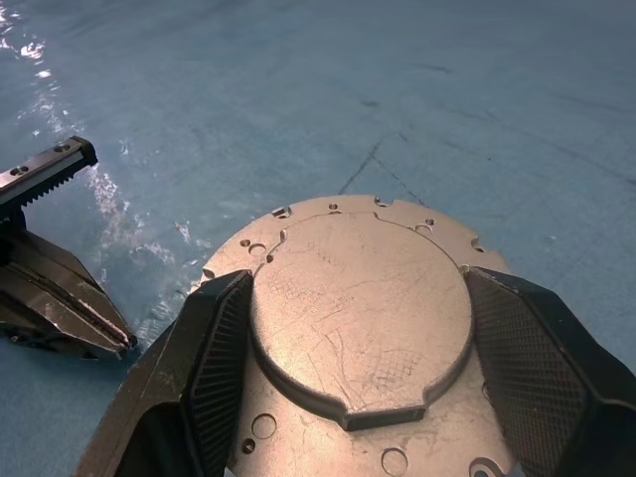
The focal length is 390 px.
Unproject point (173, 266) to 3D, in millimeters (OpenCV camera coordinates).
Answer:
(-66, 13, 183)

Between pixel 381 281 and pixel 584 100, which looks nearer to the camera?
pixel 381 281

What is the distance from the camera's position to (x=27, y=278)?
13.4 centimetres

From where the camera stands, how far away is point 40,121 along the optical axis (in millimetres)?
298

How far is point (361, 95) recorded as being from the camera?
27.0 cm

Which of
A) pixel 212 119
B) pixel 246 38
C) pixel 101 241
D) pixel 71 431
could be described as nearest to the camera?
pixel 71 431

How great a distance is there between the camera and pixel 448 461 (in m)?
0.077

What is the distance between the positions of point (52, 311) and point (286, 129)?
171 mm

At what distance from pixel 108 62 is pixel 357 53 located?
231mm

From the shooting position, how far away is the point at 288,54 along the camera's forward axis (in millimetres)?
328

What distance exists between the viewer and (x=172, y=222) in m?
0.205

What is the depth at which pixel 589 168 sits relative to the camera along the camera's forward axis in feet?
0.647

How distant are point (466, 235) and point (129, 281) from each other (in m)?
0.146

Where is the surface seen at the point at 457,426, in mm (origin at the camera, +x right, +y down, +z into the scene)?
(30, 39, 82)

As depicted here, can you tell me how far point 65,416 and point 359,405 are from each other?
12.0 centimetres

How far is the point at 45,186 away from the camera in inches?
6.15

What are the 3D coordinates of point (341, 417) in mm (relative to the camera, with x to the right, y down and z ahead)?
(6, 37, 80)

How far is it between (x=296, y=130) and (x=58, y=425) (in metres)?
0.193

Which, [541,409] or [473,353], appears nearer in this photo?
[541,409]

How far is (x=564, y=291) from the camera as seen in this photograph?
0.500 feet

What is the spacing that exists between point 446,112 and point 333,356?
20.6 centimetres

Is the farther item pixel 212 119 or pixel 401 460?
pixel 212 119

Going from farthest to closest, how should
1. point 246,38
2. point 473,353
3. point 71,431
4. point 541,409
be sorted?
1. point 246,38
2. point 71,431
3. point 473,353
4. point 541,409
